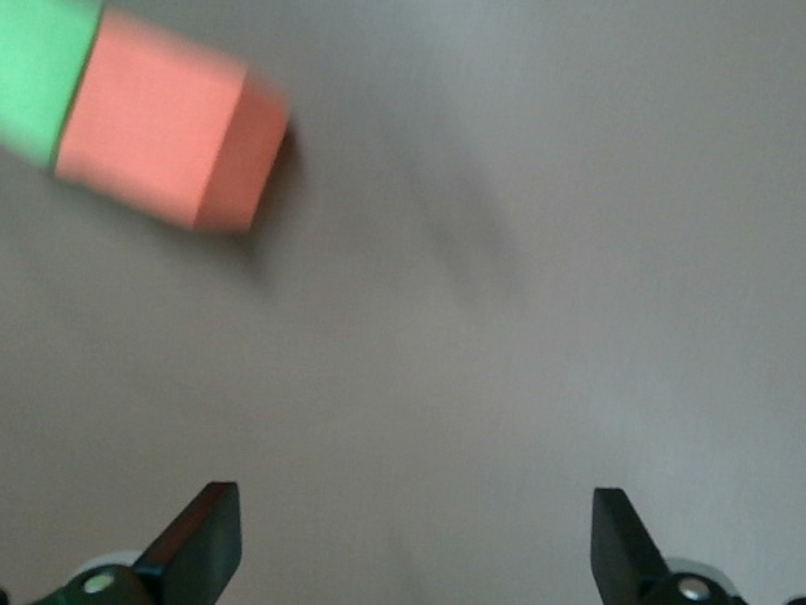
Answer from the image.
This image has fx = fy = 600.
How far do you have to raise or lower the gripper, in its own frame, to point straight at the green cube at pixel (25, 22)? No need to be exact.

Up: 16 centimeters.

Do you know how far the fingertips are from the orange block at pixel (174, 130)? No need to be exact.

17 centimeters.

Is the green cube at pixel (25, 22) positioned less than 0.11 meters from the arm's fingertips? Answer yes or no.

No.

